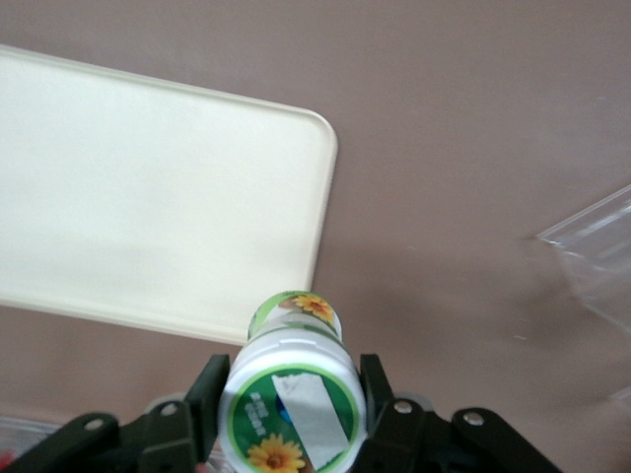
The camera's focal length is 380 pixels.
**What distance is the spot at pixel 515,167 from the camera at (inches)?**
16.3 in

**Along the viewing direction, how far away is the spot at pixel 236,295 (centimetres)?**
43.3 cm

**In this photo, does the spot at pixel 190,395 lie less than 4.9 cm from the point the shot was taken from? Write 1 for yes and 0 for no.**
0

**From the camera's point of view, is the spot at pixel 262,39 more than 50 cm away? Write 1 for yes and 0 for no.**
0

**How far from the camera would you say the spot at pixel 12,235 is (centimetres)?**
41.3 cm

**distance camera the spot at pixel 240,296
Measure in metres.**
0.433 m

